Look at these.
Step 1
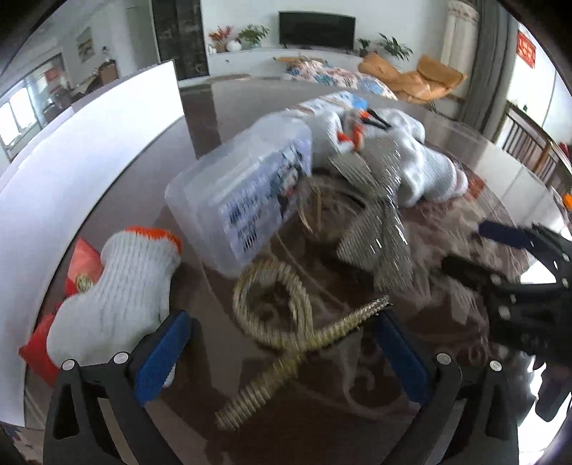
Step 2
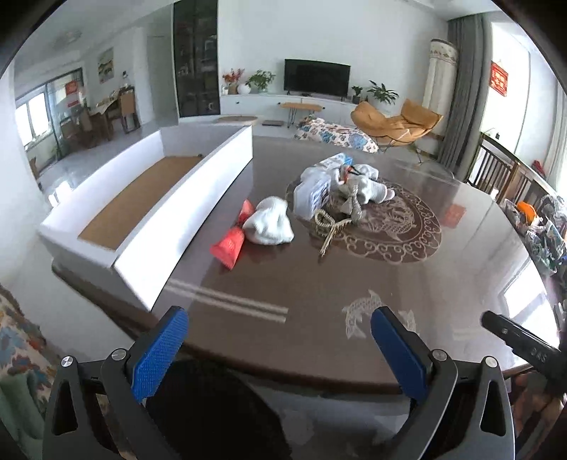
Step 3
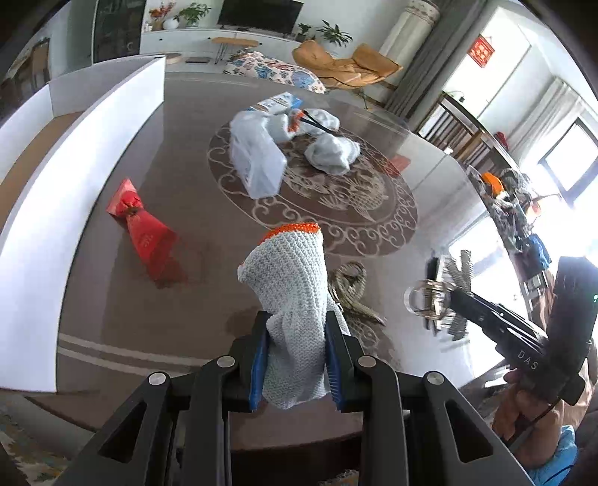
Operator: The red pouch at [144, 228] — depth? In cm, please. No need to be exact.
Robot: ~17 cm
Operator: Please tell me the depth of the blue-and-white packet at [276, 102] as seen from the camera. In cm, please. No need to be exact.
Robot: ~36 cm
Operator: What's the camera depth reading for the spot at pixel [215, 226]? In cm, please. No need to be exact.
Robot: ~23 cm
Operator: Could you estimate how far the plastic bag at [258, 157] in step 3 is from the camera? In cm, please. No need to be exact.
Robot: ~22 cm
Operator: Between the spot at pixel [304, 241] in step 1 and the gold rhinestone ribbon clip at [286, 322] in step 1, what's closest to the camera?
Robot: the gold rhinestone ribbon clip at [286, 322] in step 1
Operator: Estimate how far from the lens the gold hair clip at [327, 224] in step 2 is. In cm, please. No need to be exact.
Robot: ~37 cm
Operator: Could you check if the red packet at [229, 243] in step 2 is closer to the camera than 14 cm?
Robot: no
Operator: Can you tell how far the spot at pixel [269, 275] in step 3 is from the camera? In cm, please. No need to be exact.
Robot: ~11 cm
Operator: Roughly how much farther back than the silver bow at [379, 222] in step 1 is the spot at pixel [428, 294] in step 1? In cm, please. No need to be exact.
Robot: ~2 cm
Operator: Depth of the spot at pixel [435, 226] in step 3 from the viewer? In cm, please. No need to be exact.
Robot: ~37 cm
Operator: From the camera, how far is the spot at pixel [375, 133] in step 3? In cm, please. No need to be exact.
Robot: ~49 cm
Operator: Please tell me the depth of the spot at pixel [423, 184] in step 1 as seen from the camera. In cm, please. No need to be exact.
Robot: ~15 cm
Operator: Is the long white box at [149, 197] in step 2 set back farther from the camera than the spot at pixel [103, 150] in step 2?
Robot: no
